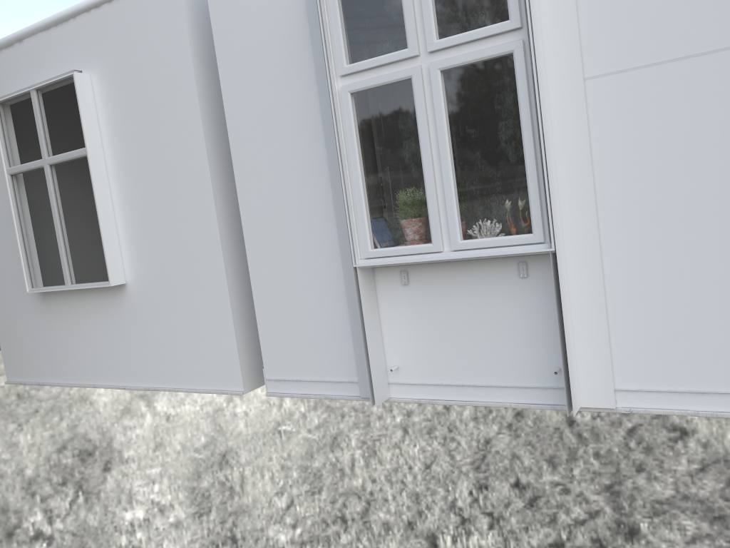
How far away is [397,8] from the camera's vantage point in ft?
10.4

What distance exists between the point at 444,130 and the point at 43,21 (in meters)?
3.40

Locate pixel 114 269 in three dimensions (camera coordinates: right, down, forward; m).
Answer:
(-1.82, -0.02, 4.59)

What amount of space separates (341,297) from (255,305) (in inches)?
26.2

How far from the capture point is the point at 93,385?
504 cm

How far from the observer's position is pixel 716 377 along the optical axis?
279 centimetres

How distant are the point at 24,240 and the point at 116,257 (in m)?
1.05

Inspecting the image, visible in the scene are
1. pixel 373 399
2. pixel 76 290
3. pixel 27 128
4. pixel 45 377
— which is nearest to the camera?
pixel 373 399

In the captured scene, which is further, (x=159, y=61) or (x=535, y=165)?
(x=159, y=61)

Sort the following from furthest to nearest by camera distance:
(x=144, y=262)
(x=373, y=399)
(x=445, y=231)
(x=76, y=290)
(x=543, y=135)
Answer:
(x=76, y=290)
(x=144, y=262)
(x=373, y=399)
(x=445, y=231)
(x=543, y=135)

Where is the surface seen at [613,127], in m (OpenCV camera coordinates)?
(1.12, -0.65, 2.84)

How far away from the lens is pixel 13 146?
5.08 m

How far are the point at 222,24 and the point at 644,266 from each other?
2.79 m

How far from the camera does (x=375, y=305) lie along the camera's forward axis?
358 cm

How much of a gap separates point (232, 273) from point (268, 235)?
47cm

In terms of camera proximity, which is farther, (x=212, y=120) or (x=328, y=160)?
(x=212, y=120)

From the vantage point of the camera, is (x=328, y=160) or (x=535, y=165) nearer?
(x=535, y=165)

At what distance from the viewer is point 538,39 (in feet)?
9.38

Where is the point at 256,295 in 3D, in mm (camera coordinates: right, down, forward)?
(-697, 149, 4055)

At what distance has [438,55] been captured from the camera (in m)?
3.09

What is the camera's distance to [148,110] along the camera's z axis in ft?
14.1

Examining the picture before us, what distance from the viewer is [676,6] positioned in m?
2.65

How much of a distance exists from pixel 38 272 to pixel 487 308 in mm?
3835
